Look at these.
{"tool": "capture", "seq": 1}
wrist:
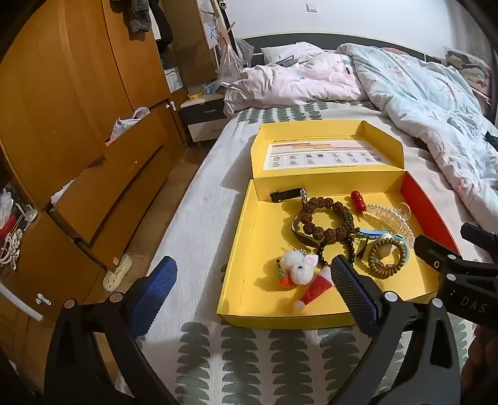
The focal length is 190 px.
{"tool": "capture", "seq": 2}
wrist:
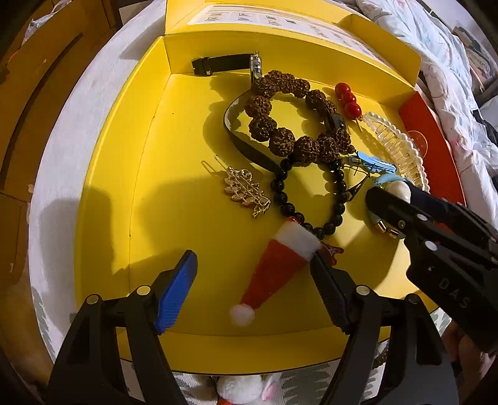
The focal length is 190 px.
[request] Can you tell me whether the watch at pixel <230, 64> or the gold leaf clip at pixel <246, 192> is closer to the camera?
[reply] gold leaf clip
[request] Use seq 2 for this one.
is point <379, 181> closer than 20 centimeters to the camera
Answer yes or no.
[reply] Yes
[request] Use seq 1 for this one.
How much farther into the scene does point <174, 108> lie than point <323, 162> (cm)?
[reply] 103
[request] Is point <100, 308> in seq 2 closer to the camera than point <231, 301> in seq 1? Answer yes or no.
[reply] Yes
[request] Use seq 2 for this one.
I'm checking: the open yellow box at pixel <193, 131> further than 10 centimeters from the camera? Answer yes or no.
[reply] Yes
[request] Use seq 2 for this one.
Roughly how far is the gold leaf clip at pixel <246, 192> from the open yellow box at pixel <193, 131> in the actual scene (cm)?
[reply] 7
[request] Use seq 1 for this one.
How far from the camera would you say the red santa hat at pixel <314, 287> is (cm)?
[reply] 21
